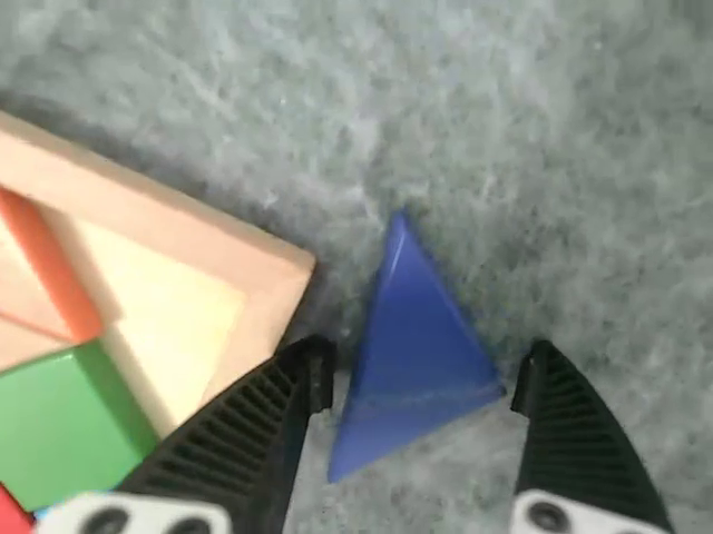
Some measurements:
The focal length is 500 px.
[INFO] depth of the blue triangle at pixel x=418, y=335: 11.5 cm
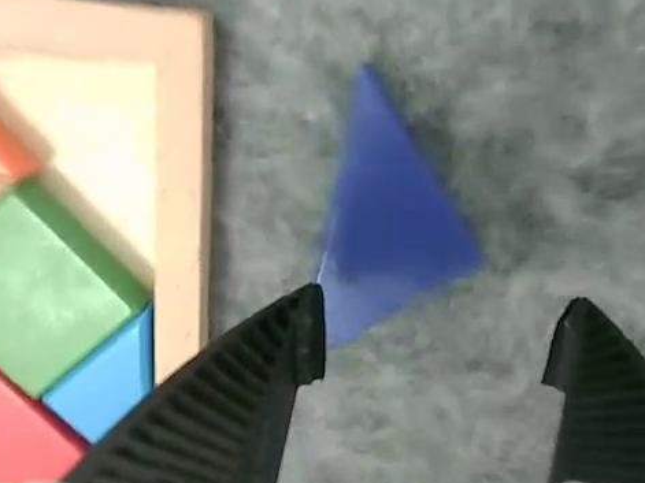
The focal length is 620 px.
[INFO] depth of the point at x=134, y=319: 14.5 cm
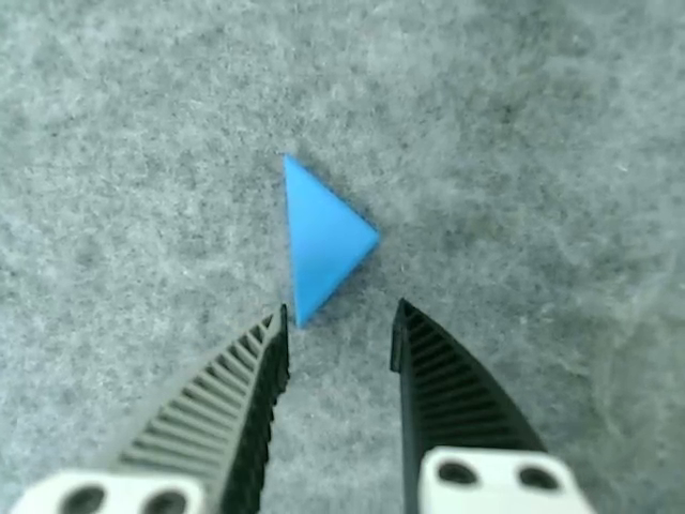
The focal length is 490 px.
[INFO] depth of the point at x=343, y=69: 13.2 cm
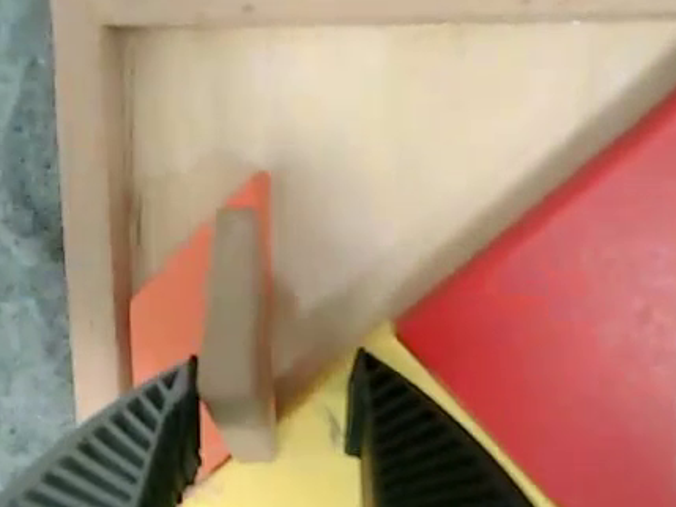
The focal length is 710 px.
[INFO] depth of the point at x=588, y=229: 11.3 cm
